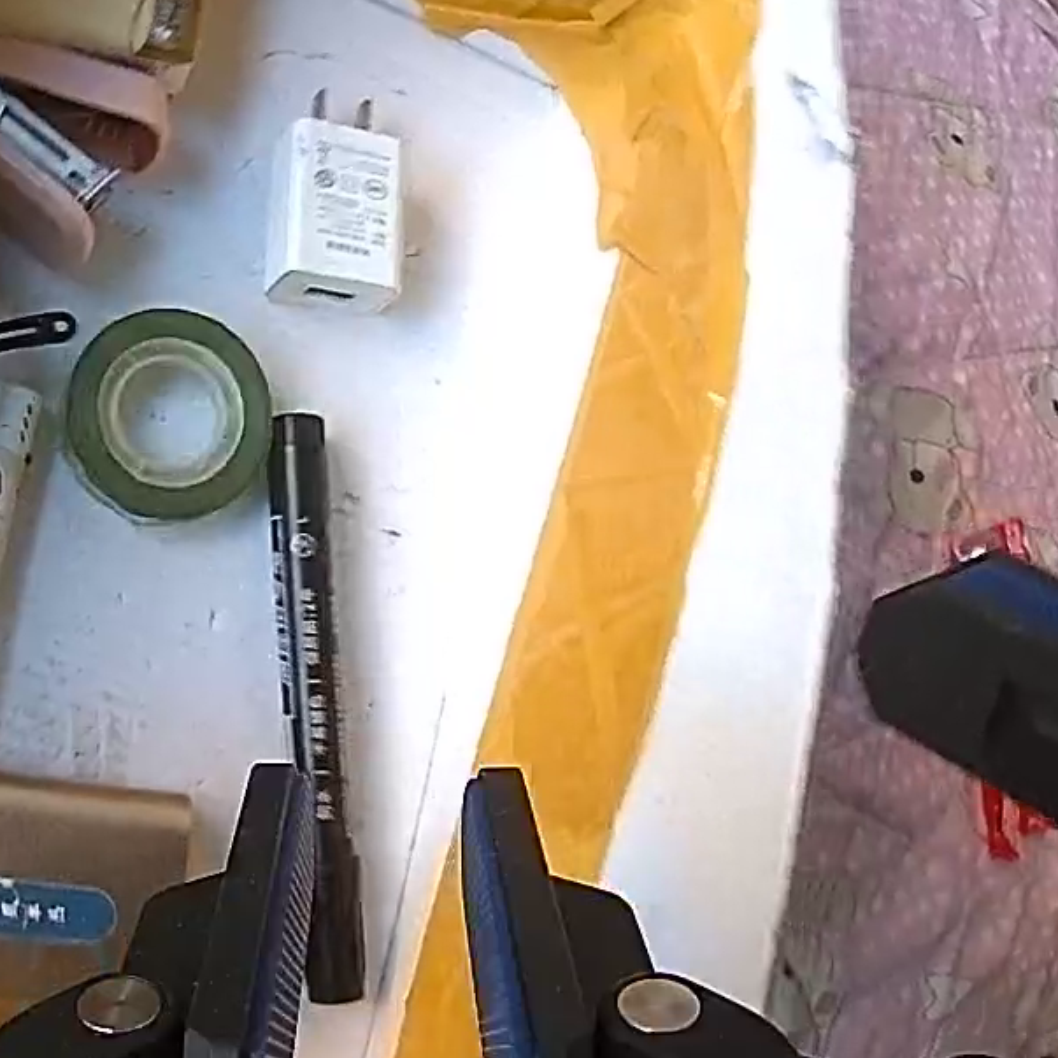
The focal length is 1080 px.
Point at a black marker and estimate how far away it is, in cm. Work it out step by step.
Position in the image: (309, 662)
Edges: (291, 412), (338, 1003)
Size in the image = √((338 − 291)² + (1003 − 412)²) = 593 px
True size ≈ 14.0 cm
Depth = focal length × true size / size in the image = 1080 × 14.0 / 593 = 25.5 cm
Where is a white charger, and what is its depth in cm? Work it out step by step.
Position in the image: (337, 216)
Edges: (271, 206), (401, 220)
Size in the image = √((401 − 271)² + (220 − 206)²) = 131 px
True size ≈ 3.3 cm
Depth = focal length × true size / size in the image = 1080 × 3.3 / 131 = 27.2 cm
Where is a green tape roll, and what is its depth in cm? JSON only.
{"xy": [171, 420], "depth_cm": 25.1}
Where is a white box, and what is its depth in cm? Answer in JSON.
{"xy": [802, 311], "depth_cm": 18.1}
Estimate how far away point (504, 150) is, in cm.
30.6
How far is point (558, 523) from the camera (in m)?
0.245
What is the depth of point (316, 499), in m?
0.252
